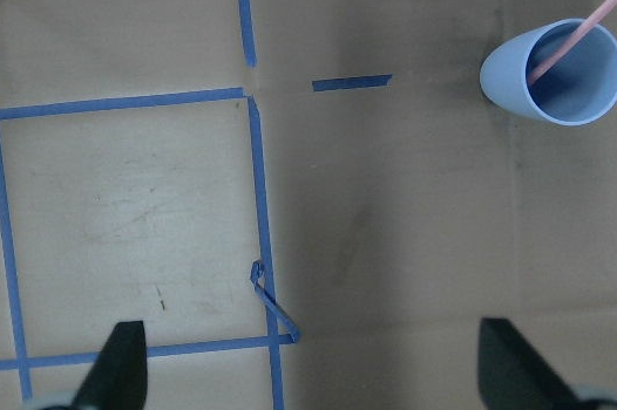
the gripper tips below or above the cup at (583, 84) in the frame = Below
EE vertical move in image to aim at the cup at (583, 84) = Up
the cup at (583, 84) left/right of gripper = Right
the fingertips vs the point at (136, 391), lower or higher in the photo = Higher
